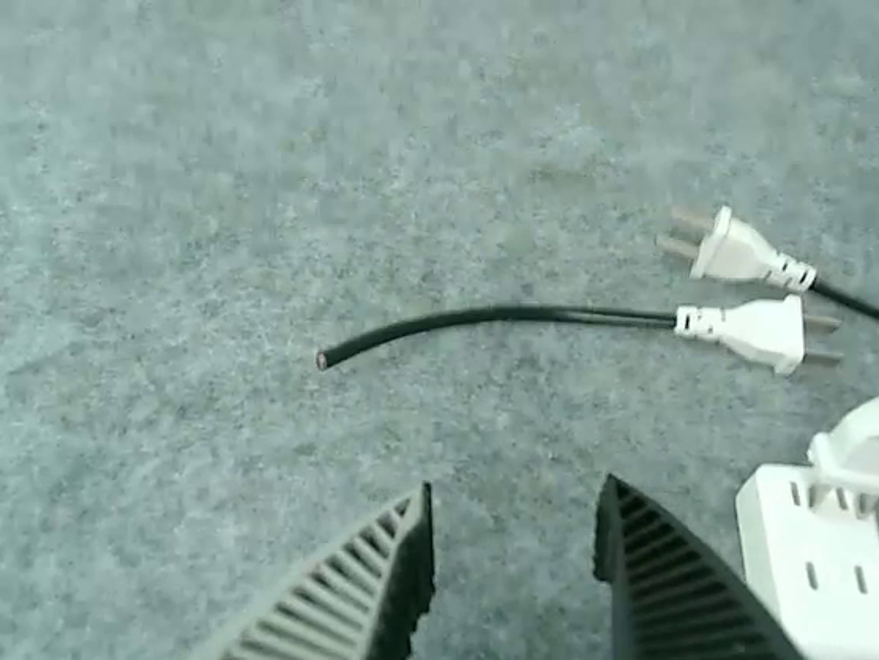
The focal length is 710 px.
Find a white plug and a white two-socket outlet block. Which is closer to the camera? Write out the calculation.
White plug: at (763, 330), depth ≈ 22.5 cm
White two-socket outlet block: at (815, 561), depth ≈ 17.4 cm
Comparison: 17.4 < 22.5
Answer: white two-socket outlet block
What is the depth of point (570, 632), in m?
0.180
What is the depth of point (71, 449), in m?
0.199
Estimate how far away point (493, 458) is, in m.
0.206
